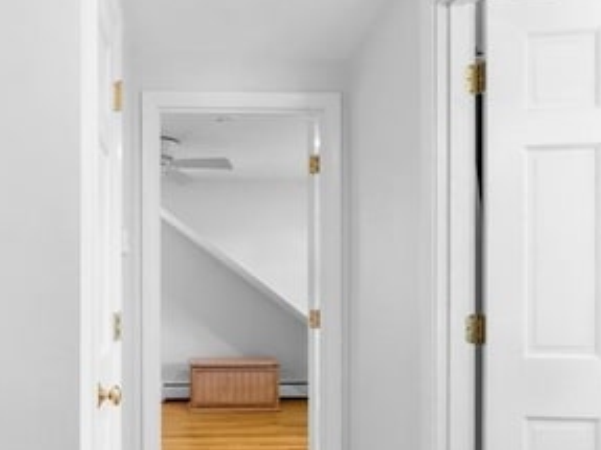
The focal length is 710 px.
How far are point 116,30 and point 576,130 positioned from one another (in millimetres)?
1477

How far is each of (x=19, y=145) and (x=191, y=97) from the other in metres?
1.87

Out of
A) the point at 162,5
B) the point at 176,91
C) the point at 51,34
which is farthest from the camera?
the point at 176,91

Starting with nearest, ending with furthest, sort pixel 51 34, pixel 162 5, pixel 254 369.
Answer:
pixel 51 34 → pixel 162 5 → pixel 254 369

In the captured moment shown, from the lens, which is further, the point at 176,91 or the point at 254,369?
the point at 254,369

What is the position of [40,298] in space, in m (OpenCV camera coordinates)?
(-0.56, 0.16, 1.46)

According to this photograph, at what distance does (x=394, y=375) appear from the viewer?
2.61 metres

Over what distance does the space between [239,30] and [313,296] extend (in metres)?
1.30

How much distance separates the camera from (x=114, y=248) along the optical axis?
7.60 ft

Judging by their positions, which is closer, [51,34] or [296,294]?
[51,34]

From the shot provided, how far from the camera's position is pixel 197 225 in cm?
729

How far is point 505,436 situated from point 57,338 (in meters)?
1.38

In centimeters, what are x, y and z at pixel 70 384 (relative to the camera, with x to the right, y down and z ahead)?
(-50, 34, 146)

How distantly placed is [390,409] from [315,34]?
1.56 m

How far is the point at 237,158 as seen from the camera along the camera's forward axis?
19.7 feet

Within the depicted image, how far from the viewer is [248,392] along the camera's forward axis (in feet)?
23.4

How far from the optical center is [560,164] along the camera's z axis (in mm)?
2223

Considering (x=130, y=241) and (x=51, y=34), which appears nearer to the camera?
(x=51, y=34)

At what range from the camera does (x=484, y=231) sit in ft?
7.33

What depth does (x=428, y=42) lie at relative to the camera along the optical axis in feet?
7.72

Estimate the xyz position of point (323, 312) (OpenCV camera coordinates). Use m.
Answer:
(0.10, 0.42, 3.38)

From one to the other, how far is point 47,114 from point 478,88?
4.40ft

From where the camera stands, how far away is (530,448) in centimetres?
215
